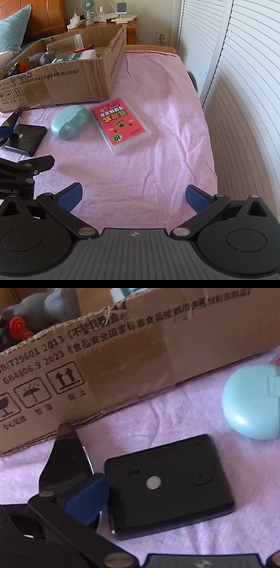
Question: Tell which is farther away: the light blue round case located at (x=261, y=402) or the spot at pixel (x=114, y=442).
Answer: The spot at pixel (x=114, y=442).

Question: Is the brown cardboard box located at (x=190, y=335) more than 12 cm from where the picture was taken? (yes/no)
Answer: Yes.

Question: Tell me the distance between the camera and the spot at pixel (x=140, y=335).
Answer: Approximately 16 cm.

